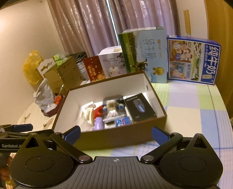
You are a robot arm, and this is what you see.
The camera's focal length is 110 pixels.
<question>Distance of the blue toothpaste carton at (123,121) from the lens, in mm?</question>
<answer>Estimated at 370 mm.</answer>
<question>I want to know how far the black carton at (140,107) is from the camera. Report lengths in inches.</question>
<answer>Roughly 14.9 in.</answer>
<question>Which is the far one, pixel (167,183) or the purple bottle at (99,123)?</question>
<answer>The purple bottle at (99,123).</answer>
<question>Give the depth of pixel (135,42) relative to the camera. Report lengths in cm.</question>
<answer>About 41.4 cm.</answer>
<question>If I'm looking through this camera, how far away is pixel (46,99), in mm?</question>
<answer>1030 mm from the camera.</answer>
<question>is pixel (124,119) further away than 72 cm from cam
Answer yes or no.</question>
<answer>no</answer>
